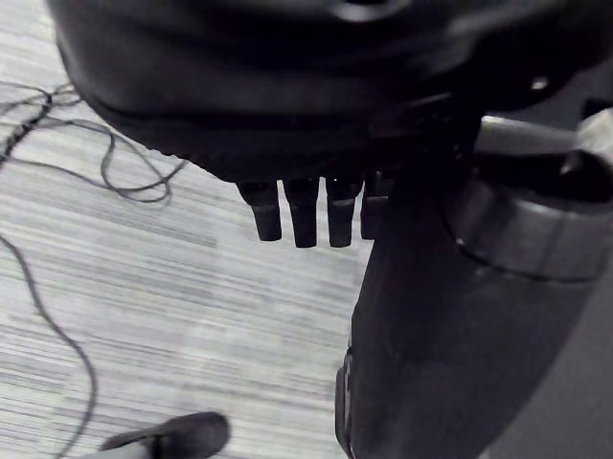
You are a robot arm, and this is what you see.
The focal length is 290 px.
The camera sees pixel (204, 226) at a depth of 0.611 meters.
In camera coordinates, pixel (336, 96) has a depth of 0.047 meters.
Of pixel (590, 376) and pixel (243, 365), the more remote from the camera is pixel (243, 365).
Between pixel (319, 345) and pixel (86, 363), the greater distance from the camera belongs to pixel (319, 345).
